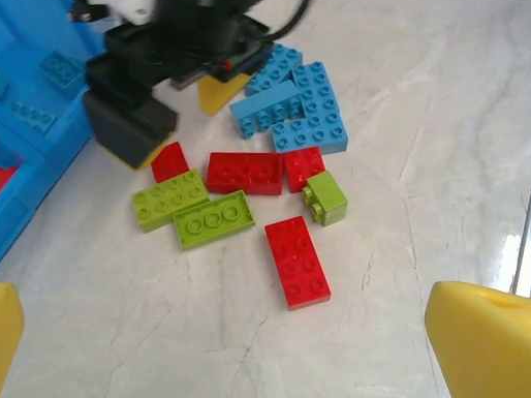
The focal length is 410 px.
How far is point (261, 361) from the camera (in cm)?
28.8
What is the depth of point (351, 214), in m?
0.334
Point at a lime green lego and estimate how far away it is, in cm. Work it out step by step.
Pixel: (183, 191)
Edges: (135, 215), (203, 186)
Size in the image = √((203 − 135)² + (215 − 186)²) = 74 px
True size ≈ 6.3 cm
Distance = focal length × true size ÷ size in the image = 410 × 6.3 ÷ 74 = 34.9 cm
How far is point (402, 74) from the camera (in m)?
0.401
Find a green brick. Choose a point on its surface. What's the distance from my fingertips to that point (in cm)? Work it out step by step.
Where the fingertips would meet: at (223, 304), depth ≈ 9.3 cm
Green brick: at (325, 199), depth ≈ 31.1 cm
Forward = object depth − fingertip depth = 31.1 − 9.3 = 21.8 cm
Right of the fingertips ≈ 8.0 cm
Down from the fingertips ≈ 0.1 cm
Total distance = √(forward² + right² + down²) = √(21.8² + 8.0² + 0.1²) = 23.2 cm
